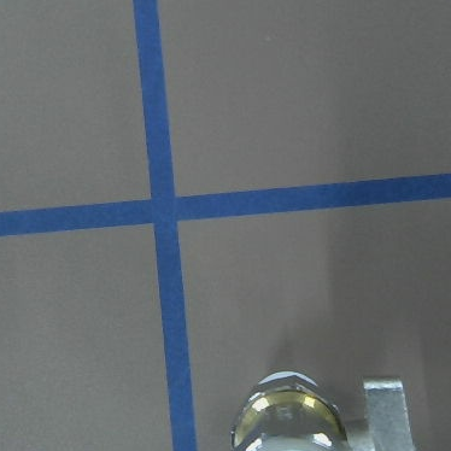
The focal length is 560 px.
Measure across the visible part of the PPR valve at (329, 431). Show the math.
Real span ≈ 6.1 cm
Endpoints: (232, 431), (409, 431)
Span in the image = 409 − 232 = 177 px
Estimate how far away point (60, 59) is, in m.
0.23
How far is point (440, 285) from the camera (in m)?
0.23
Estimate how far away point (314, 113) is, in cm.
23.2
